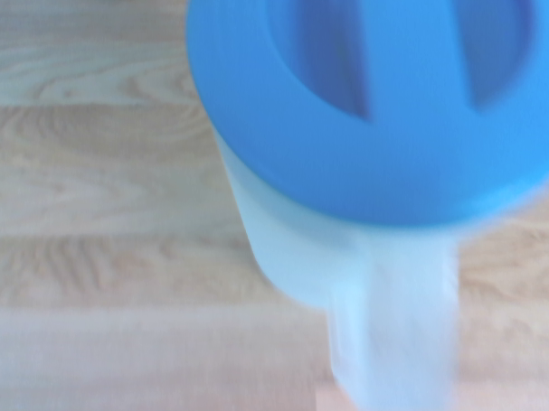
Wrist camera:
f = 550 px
measured depth of the point at (148,321) (inches): 15
estimated depth of the point at (310,336) (inches): 15
measured depth of the point at (64,154) (inches): 17
the point at (259,301) range from camera (inches): 15
range to the point at (260,285) (inches): 15
the point at (253,396) distance from lens (inches): 15
3D dist the point at (64,154) to the point at (253,396) (inches): 9
